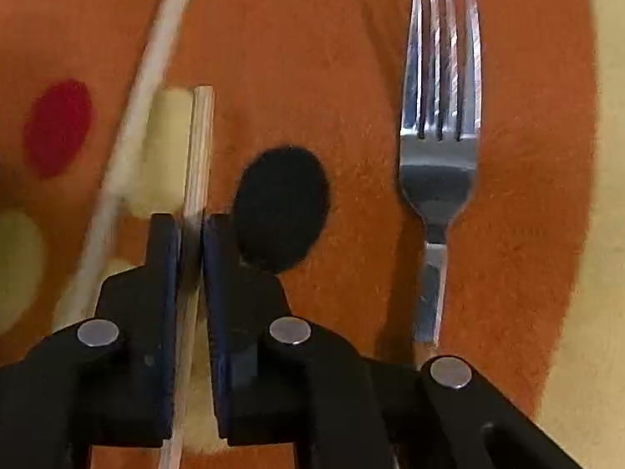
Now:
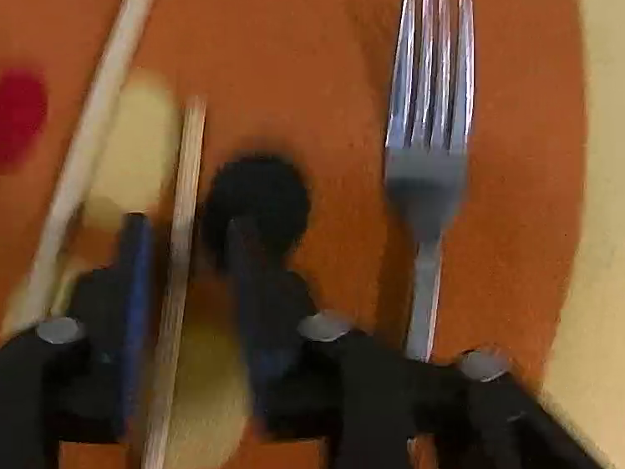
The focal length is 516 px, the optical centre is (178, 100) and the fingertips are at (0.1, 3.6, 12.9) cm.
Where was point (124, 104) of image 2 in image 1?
[163, 110]
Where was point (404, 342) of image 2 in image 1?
[412, 333]
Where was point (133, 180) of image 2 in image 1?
[170, 181]
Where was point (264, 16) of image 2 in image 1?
[287, 21]
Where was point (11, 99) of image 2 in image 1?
[59, 110]
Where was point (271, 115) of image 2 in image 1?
[294, 116]
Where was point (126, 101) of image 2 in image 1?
[164, 107]
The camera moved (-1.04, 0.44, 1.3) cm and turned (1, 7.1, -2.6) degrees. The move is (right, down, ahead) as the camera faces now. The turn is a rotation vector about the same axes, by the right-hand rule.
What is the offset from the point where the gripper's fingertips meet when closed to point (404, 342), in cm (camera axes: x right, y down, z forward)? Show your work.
Same point in image 1: (412, 333)
Lens distortion: large, but it mostly cancels out here
With the camera's turn undone = (412, 333) rotated by (-1, -7.1, 2.6) degrees = (330, 342)
Disparity in x = 330 - 404 = -74 px
Pixels from centre = 330 - 178 = 152 px
Depth = (focal length × move right - pixels from centre × move ahead) / disparity = (516 × (-1.04) - 152 × 1.3) / (-74) = (-536.64 - 197.6) / (-74) = -734.24 / (-74) = 9.9 cm
Right of the camera ≈ 5.1 cm
Down from the camera ≈ 5.5 cm
From the fingertips = (right, down, depth) - fingertips = (5.1, 5.5, 9.9) - (0.1, 3.6, 12.9) = (5.0, 1.9, -3.0) cm
Would closing now pinch that exact spot? no
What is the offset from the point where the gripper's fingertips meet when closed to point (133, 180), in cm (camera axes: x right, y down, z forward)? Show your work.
Same point in image 1: (170, 181)
Lens distortion: small
With the camera's turn undone = (170, 181) rotated by (-1, -7.1, 2.6) degrees = (102, 189)
Disparity in x = 102 - 133 = -31 px
Pixels from centre = 102 - 178 = -76 px
Depth = (focal length × move right - pixels from centre × move ahead) / disparity = (516 × (-1.04) - (-76) × 1.3) / (-31) = (-536.64 - (-98.8)) / (-31) = -437.84 / (-31) = 14.1 cm
Right of the camera = (x - centre x) × depth / focal length = (133 - 178) × 14.1 / 516 = -1.2 cm
Down from the camera = (y - centre y) × depth / focal length = (180 - 100) × 14.1 / 516 = 2.2 cm
From the fingertips = (right, down, depth) - fingertips = (-1.2, 2.2, 14.1) - (0.1, 3.6, 12.9) = (-1.3, -1.4, 1.2) cm
Would closing now pinch that exact spot? no
